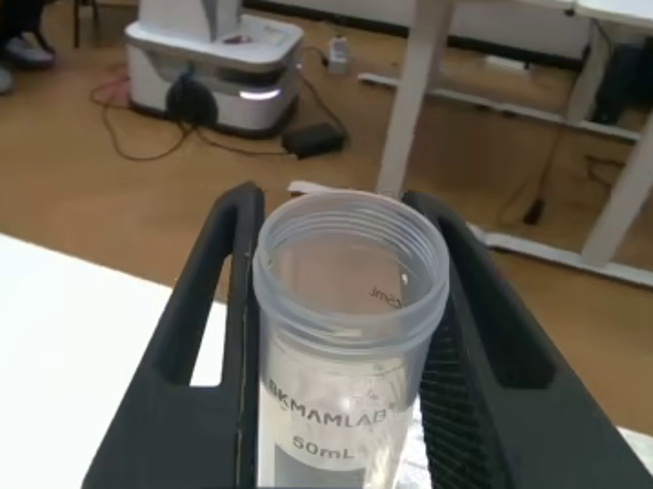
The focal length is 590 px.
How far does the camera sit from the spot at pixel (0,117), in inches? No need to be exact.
78 inches.

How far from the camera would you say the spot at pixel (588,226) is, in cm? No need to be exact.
190 centimeters.

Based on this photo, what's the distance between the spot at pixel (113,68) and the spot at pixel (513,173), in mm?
1645 millimeters.

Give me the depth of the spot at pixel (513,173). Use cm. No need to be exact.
211 centimeters.

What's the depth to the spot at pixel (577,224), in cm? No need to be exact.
190 centimeters.

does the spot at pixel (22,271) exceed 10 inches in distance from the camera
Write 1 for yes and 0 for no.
1

